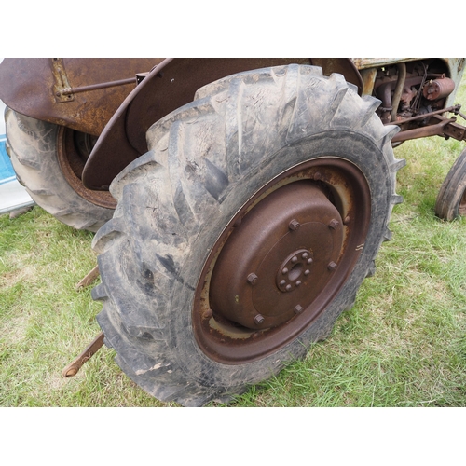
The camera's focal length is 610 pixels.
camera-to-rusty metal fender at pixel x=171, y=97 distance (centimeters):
217
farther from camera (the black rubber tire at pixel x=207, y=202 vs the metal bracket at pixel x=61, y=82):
metal bracket
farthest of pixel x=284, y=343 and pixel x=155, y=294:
pixel x=284, y=343
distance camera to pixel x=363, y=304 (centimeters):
286
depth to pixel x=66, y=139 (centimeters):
300
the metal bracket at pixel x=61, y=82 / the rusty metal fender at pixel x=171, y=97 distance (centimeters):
60
